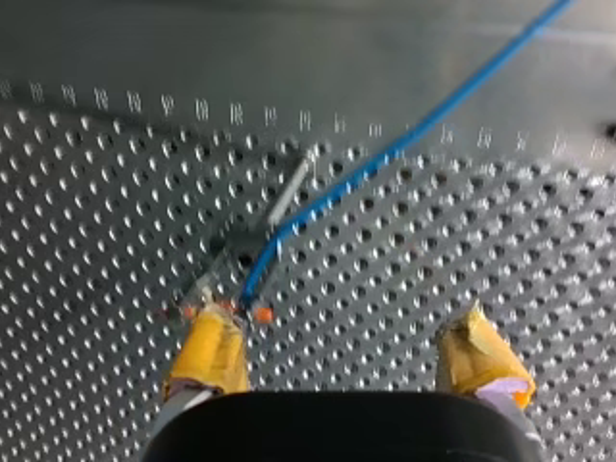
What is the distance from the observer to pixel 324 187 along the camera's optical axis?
0.344 m

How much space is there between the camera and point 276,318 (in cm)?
38.9

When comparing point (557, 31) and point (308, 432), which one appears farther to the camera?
point (557, 31)

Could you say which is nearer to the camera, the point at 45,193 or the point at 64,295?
the point at 45,193

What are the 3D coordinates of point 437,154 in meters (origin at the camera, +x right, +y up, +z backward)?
(0.073, 0.043, -0.324)

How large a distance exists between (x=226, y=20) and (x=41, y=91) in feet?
0.399

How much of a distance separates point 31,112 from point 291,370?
23.3 cm

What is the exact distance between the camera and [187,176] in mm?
356

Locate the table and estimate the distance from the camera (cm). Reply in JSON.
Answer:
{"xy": [549, 289], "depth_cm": 34.6}

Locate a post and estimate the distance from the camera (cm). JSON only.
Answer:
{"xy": [245, 245], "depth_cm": 23.0}

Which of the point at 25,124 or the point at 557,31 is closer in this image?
the point at 557,31

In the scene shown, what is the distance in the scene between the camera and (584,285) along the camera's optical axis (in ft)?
1.118

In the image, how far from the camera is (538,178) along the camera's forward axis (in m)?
0.319

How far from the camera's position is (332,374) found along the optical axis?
40.1 centimetres

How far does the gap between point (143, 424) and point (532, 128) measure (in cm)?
35.1

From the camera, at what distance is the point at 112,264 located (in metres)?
0.393

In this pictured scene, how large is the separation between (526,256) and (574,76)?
0.106m

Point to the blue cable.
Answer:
[405, 145]

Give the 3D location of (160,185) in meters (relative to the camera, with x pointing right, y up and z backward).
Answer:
(-0.090, 0.028, -0.362)

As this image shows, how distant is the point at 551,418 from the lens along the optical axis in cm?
38.6
